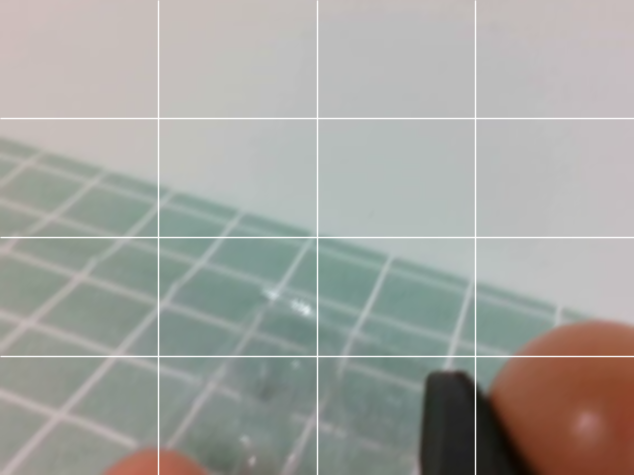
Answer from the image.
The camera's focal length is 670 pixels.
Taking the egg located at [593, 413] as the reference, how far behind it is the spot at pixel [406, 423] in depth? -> 19.1 cm.
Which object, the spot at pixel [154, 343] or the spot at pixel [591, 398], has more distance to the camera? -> The spot at pixel [154, 343].
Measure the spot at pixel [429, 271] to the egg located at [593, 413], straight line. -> 28.1 cm.
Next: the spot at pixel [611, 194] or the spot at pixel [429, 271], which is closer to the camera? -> The spot at pixel [611, 194].
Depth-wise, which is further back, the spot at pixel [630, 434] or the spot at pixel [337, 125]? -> The spot at pixel [337, 125].
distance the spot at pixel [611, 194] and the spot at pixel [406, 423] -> 14.6 cm.
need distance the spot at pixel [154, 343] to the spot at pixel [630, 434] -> 24.8 cm.
